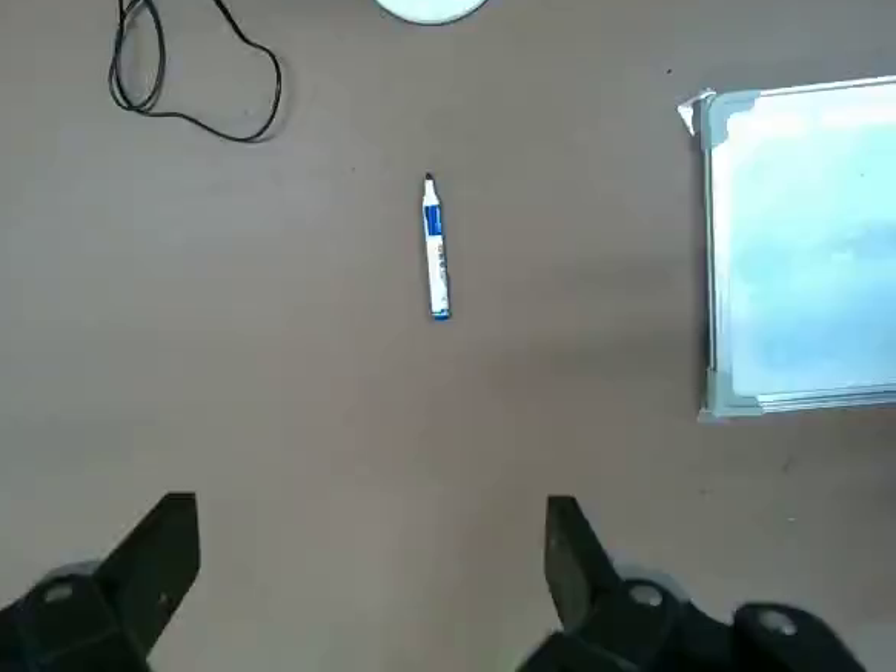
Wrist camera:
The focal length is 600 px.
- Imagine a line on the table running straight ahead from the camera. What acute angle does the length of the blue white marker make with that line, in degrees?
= 0
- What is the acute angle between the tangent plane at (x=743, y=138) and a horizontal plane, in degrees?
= 2
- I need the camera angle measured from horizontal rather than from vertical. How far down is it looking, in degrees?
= 79
